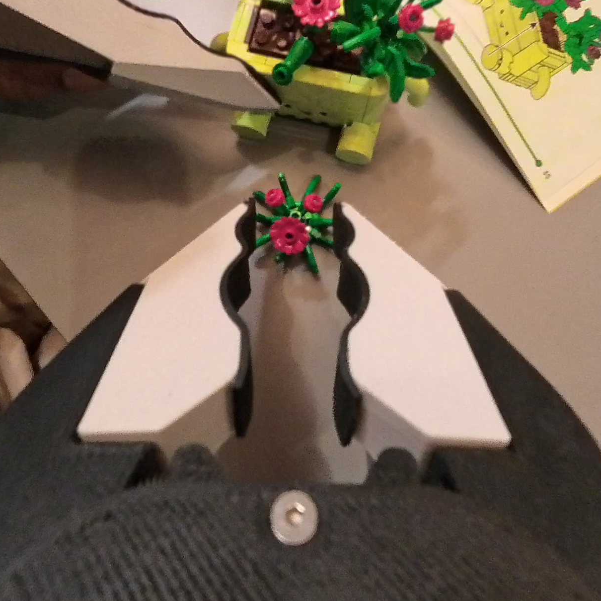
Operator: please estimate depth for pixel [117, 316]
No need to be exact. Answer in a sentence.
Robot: That's 0.09 metres.
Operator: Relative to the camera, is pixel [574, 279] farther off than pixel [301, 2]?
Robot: yep
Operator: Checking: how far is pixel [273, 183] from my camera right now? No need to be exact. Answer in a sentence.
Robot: Its depth is about 0.18 metres.
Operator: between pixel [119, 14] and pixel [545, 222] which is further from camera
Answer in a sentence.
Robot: It's pixel [545, 222].
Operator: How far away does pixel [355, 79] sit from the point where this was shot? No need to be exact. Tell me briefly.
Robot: Somewhere near 0.13 metres.
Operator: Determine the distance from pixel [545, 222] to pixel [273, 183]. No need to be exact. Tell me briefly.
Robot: Around 0.12 metres, point to point.
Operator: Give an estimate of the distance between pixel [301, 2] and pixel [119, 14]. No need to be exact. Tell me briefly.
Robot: approx 0.06 metres
